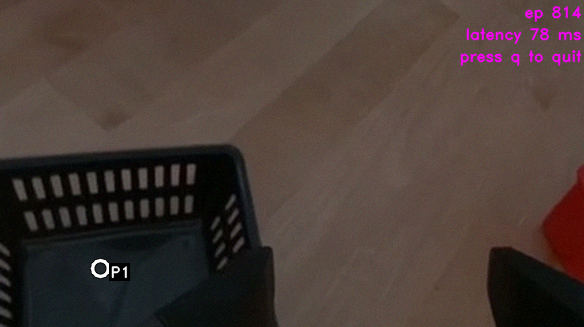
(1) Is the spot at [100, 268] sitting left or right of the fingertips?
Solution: Looks like left.
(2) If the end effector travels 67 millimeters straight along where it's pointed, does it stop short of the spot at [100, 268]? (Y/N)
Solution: Y.
